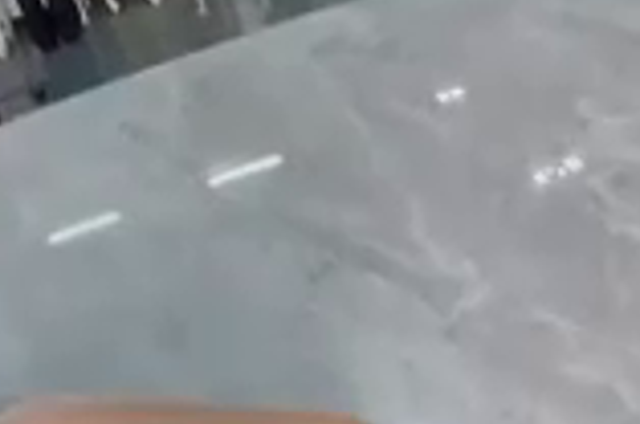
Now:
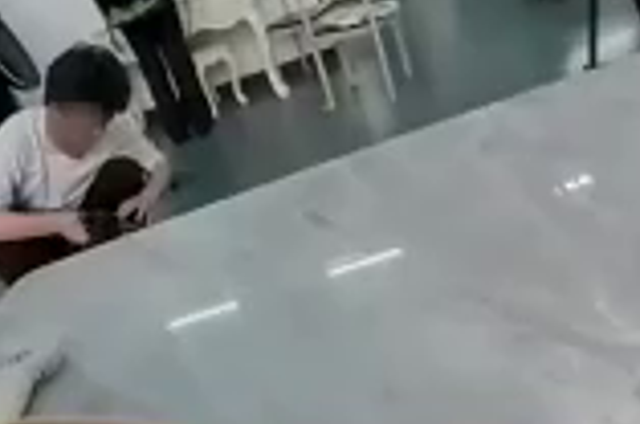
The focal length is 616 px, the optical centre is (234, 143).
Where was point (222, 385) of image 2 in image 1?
[4, 316]
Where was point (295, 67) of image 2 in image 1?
out of view
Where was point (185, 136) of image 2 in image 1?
[53, 44]
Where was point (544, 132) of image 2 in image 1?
[379, 38]
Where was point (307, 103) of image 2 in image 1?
[179, 11]
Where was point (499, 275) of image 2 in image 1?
[311, 192]
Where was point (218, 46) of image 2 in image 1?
out of view
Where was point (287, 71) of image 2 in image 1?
out of view
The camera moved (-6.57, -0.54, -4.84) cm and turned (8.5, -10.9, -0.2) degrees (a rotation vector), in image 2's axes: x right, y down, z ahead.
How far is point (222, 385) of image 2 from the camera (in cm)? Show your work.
In image 1: (4, 316)
Lens distortion: too large to triangulate
Depth by eye: about 40.6 cm
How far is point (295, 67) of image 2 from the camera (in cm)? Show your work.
In image 1: out of view, so can't triangulate
Depth by eye: about 386.5 cm
